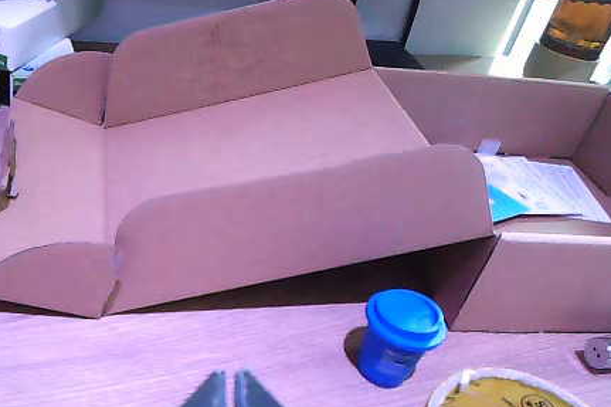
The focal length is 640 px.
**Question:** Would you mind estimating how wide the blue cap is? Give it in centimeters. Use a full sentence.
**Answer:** Width-wise, the blue cap comes in at 3.7 cm.

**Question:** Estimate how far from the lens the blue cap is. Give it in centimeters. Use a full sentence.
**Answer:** The z-distance from the camera to the blue cap is 29.5 cm.

